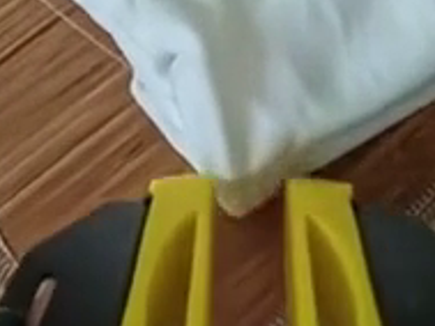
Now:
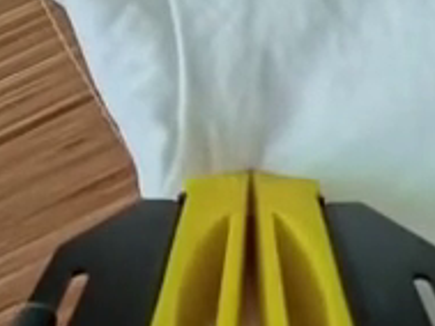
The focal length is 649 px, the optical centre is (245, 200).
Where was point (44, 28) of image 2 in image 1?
out of view
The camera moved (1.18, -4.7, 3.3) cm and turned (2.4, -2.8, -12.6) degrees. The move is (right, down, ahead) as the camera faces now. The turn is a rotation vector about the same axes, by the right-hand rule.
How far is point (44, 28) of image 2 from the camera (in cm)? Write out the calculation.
In image 1: out of view, so can't triangulate
Depth by eye ≈ 30.9 cm
